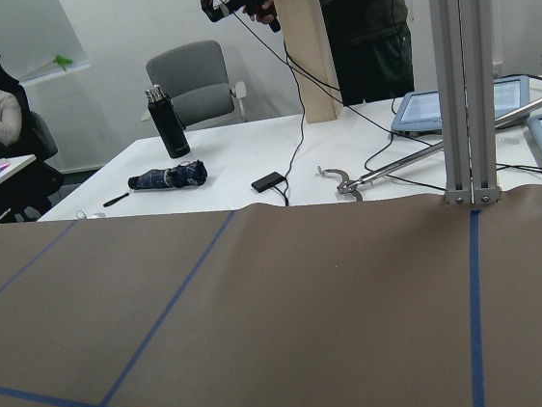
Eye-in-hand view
point (508, 253) depth (from camera) (centimetres): 53
depth margin point (249, 143) over point (526, 393) (centimetres): 97
extra depth of point (180, 132) over point (450, 111) (centimetres): 85
point (244, 259) distance to camera (centimetres): 68
point-to-point distance point (508, 253)–point (450, 111) (centimetres): 19
